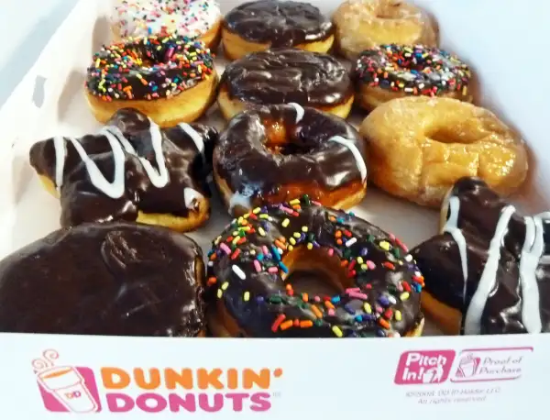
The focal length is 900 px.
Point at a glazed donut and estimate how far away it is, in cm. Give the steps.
Position in the image: (317, 250)
Edge pixels: (207, 267), (420, 285)
Size in pixels = sqrt((420 - 207)^2 + (285 - 267)^2) = 214 px
True size: about 9.1 cm
Depth = focal length * true size / size in pixels = 900 * 9.1 / 214 = 38.3 cm
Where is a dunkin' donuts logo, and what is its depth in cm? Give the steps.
Position in the image: (151, 389)
Edge pixels: (38, 383), (272, 392)
Size in pixels = sqrt((272 - 38)^2 + (392 - 383)^2) = 234 px
True size: about 8.7 cm
Depth = focal length * true size / size in pixels = 900 * 8.7 / 234 = 33.5 cm
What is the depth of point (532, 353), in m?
0.33
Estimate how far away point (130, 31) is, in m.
0.55
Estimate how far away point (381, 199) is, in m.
0.47
